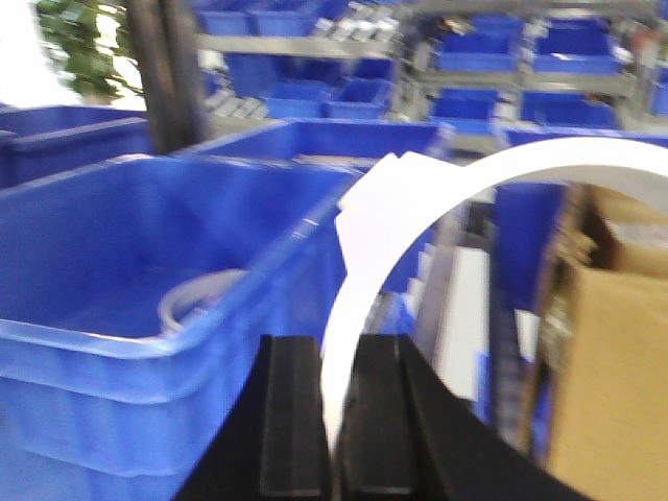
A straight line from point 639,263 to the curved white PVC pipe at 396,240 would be 13.8 inches long.
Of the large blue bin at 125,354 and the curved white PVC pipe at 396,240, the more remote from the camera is the large blue bin.
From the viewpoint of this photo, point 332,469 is 3.4 inches away.
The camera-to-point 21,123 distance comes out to 41.6 inches.
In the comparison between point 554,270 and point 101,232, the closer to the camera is point 554,270.
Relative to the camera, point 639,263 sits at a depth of 15.3 inches.
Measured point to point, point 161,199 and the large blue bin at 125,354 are 17.7 inches apart.
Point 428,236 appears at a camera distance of 28.4 inches.
